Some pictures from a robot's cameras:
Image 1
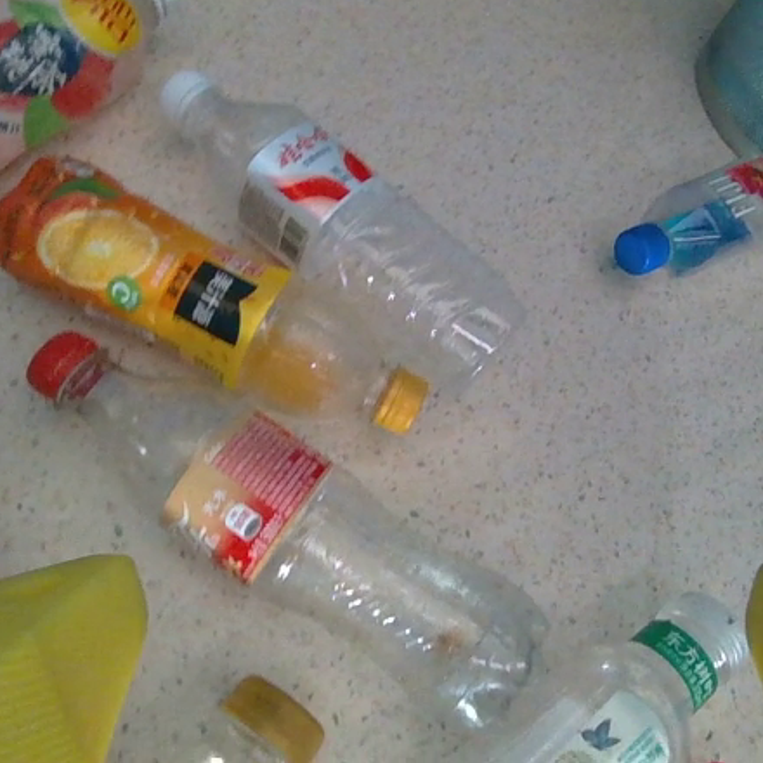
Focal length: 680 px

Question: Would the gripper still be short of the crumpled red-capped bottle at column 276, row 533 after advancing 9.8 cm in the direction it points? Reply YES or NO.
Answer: YES

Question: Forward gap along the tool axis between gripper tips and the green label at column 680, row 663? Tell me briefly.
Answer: Roughly 13.7 cm.

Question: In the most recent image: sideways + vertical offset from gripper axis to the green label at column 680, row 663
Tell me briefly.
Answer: 10.6 cm right and 18.8 cm down, then it's aligned.

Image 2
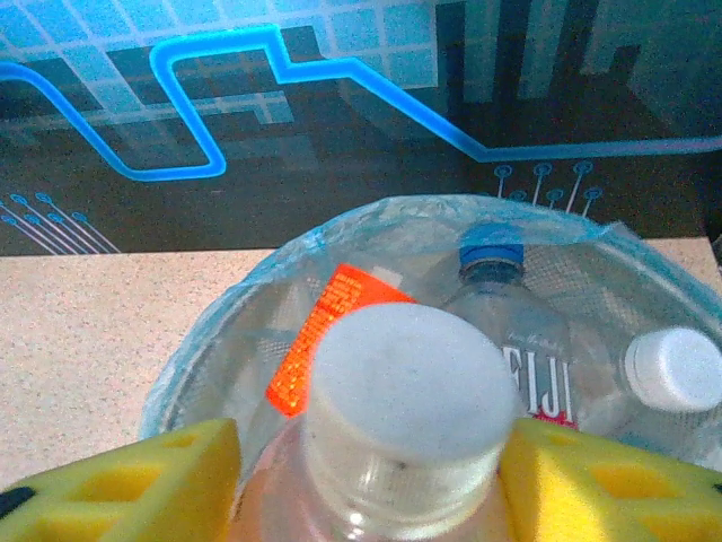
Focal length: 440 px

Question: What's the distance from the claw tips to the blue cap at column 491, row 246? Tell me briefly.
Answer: Roughly 16.4 cm.

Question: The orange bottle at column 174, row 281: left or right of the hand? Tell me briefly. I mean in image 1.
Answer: The orange bottle at column 174, row 281? left.

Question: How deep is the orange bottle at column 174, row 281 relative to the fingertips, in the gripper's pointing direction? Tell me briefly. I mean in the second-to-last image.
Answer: About 20.5 cm.

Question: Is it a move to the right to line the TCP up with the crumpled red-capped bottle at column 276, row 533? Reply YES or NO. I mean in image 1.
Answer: NO

